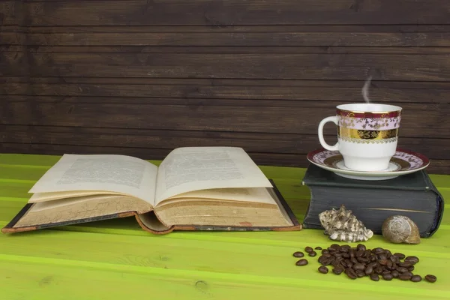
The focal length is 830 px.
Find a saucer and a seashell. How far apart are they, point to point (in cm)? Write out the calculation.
Saucer: pixel (389, 173), depth ≈ 94.8 cm
Seashell: pixel (343, 226), depth ≈ 93.8 cm
Offset in the image plane ≈ 7.9 cm
Depth offset = 94.8 − 93.8 = 1.0 cm
Total distance = √(offset in the image plane² + depth offset²) = √(7.9² + 1.0²) = 8.0 cm
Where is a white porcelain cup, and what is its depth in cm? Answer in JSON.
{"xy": [364, 134], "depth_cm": 95.9}
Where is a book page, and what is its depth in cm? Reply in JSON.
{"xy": [101, 175], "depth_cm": 102.3}
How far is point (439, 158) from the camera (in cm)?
137.5
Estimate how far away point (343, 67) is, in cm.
134.9
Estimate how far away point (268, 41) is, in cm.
135.7
